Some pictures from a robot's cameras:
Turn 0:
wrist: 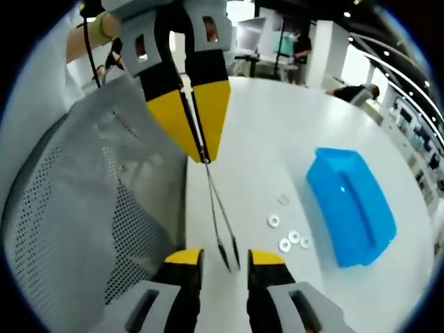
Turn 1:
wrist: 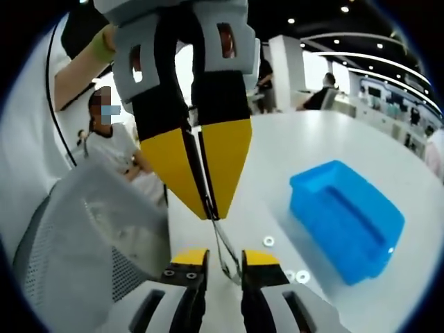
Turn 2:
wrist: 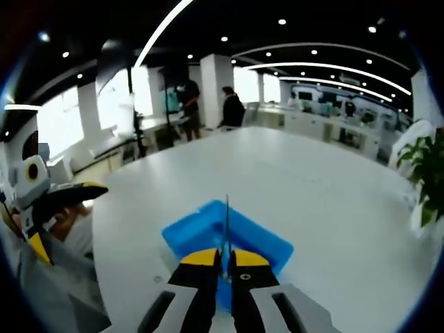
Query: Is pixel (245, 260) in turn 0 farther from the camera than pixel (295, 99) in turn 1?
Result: Nope
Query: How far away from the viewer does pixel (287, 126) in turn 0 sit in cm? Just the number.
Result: 30.4
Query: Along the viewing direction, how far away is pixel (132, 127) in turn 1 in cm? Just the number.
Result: 310.3
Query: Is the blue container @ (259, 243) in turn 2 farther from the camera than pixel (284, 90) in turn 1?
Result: Nope
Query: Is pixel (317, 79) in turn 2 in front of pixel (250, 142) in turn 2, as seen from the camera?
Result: Nope
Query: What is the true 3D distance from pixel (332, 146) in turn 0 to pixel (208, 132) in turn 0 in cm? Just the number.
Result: 33.7
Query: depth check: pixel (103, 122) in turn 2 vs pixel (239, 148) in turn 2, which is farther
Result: pixel (103, 122) in turn 2
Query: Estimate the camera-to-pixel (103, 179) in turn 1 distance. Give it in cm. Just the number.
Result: 15.6
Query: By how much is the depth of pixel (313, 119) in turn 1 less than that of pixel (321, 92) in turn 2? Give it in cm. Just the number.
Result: 292.5
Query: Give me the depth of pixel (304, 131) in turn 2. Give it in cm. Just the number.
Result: 219.3
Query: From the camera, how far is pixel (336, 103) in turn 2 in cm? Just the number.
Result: 327.9
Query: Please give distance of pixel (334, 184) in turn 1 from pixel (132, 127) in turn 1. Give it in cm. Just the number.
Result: 408.3
